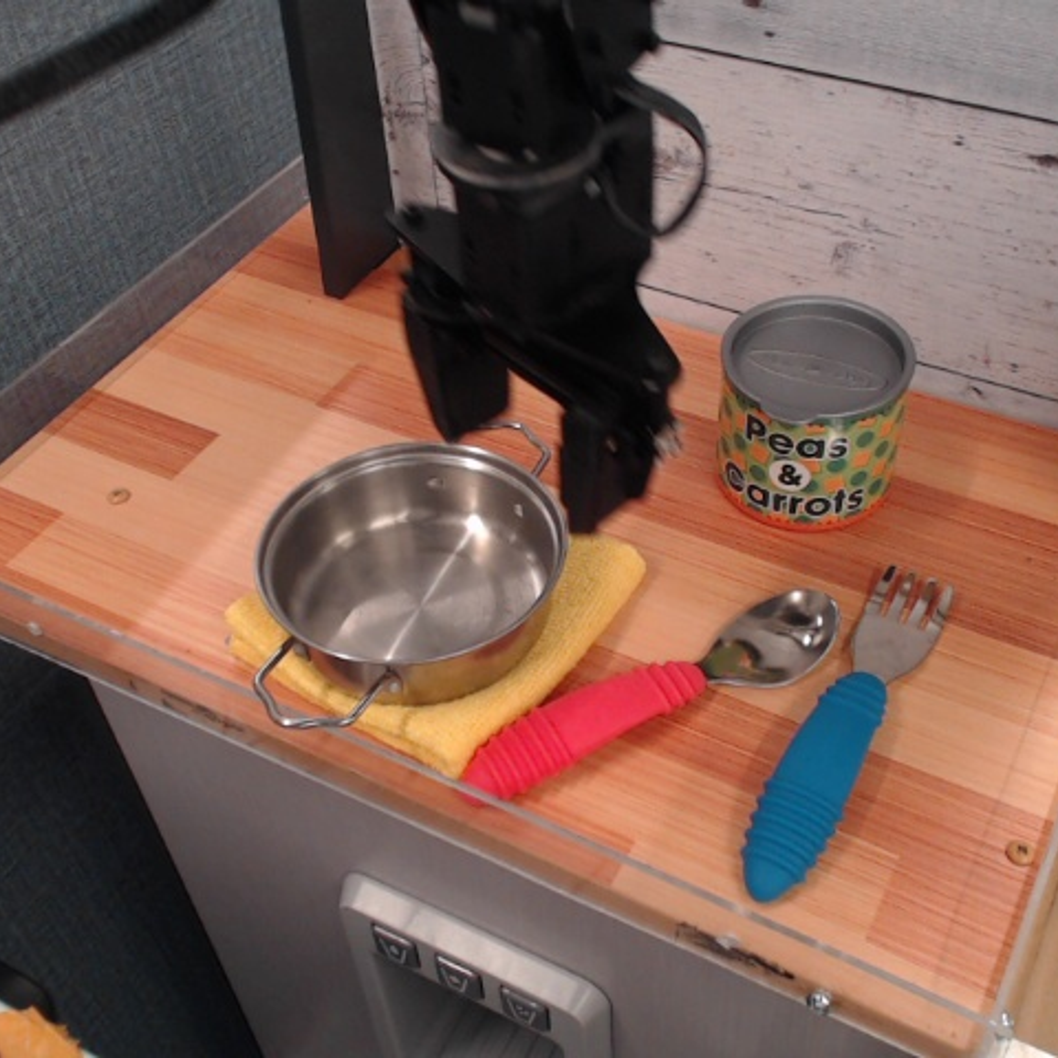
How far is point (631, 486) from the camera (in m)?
0.383
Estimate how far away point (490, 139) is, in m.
0.308
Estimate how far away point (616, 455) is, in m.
0.350
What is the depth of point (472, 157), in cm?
30.9
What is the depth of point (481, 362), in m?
0.397
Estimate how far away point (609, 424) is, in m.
0.339
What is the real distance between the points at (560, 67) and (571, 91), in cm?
0.8
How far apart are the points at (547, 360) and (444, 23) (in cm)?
9.4
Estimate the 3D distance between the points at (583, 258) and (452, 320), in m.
0.054
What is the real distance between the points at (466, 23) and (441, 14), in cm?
0.6
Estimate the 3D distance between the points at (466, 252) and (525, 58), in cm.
6.4
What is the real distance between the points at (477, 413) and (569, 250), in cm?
8.8
